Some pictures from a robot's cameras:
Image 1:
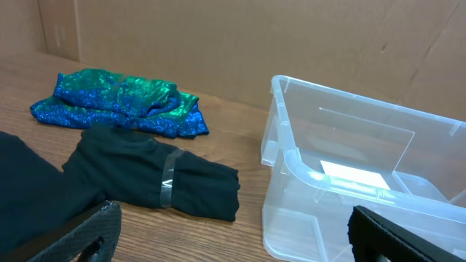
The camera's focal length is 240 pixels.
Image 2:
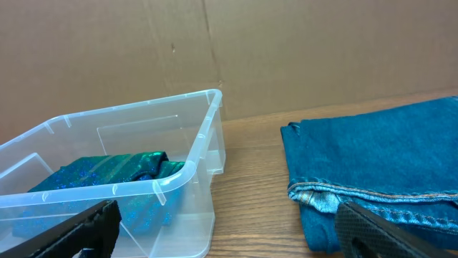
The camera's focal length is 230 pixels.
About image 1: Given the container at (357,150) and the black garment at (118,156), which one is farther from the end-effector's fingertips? The container.
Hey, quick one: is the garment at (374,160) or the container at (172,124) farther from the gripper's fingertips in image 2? The container.
